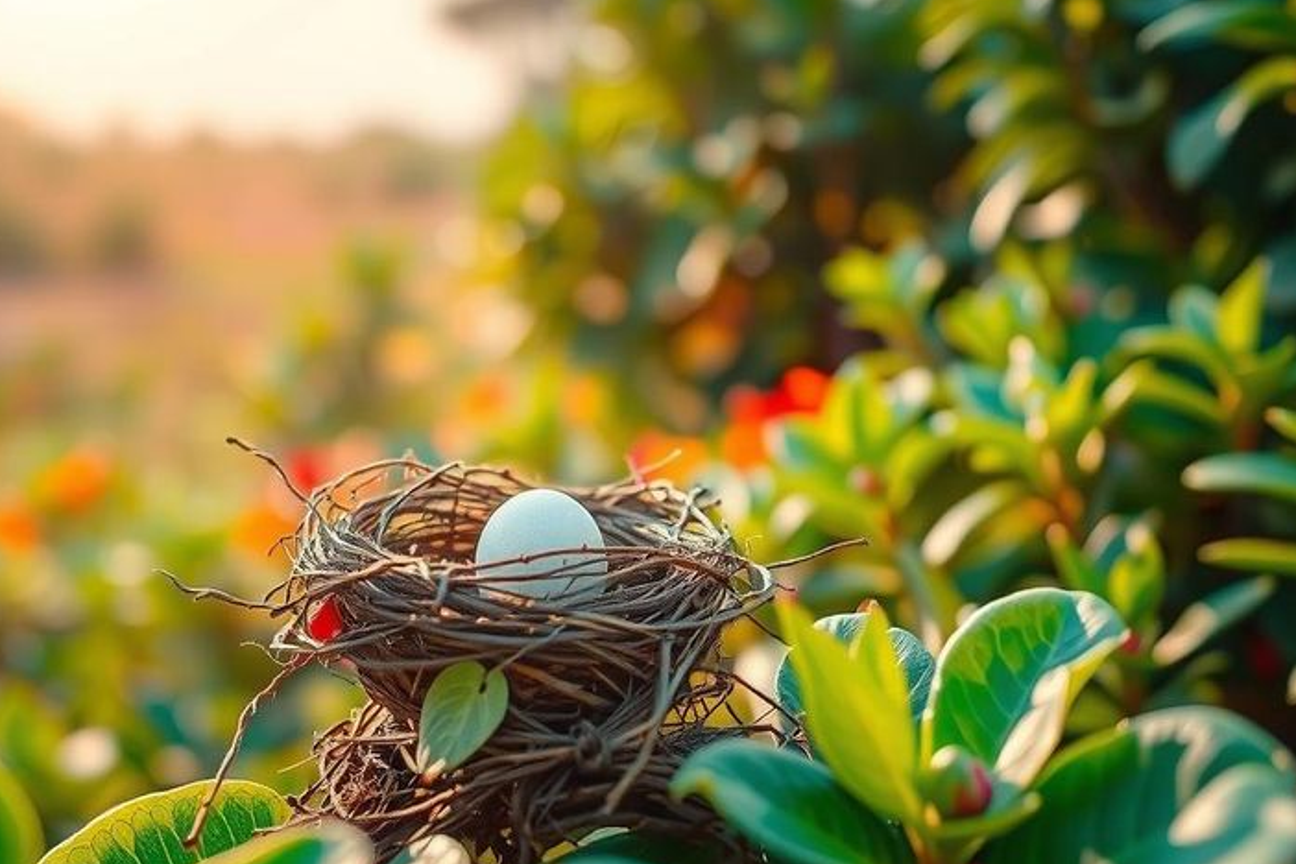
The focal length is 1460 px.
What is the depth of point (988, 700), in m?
0.252
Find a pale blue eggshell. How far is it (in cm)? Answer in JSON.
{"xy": [541, 536], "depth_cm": 29.8}
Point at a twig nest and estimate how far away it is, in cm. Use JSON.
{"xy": [519, 595], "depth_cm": 27.3}
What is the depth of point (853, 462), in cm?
43.5
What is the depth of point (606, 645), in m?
0.265
